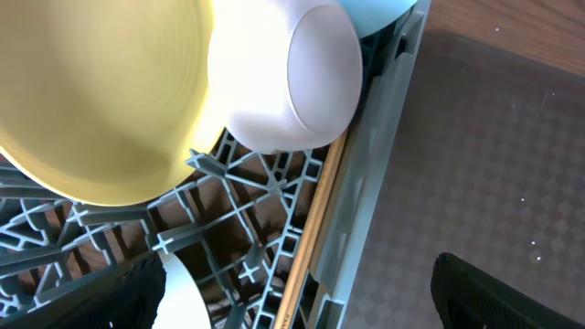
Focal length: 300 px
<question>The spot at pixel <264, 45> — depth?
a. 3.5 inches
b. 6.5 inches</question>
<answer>b.</answer>
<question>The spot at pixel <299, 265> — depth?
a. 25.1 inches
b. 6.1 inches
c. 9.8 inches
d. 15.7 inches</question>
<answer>c.</answer>
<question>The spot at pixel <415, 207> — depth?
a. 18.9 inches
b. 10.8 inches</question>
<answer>b.</answer>
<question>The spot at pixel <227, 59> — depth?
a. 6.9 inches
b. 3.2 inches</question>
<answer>a.</answer>
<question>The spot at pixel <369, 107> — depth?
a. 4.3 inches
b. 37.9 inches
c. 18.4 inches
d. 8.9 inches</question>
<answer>d.</answer>
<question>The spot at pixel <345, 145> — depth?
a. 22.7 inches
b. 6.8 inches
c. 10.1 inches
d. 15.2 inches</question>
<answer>c.</answer>
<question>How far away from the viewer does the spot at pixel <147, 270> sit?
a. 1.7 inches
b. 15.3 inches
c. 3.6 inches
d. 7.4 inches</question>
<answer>c.</answer>
